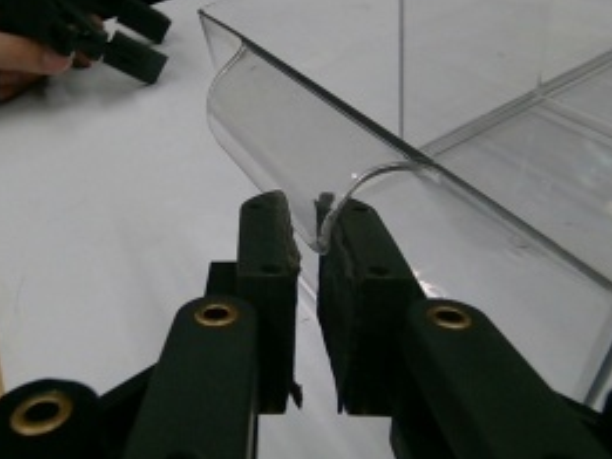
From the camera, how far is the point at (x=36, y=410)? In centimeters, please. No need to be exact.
Estimated at 6 cm.
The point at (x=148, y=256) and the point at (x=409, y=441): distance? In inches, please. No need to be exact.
Estimated: 7 in.
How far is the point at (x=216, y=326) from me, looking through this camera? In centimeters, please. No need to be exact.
Around 7 cm.
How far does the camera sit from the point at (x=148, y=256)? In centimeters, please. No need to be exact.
23 cm.
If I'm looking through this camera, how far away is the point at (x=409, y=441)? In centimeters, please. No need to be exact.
Its depth is about 7 cm.
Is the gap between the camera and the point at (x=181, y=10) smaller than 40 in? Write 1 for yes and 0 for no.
1
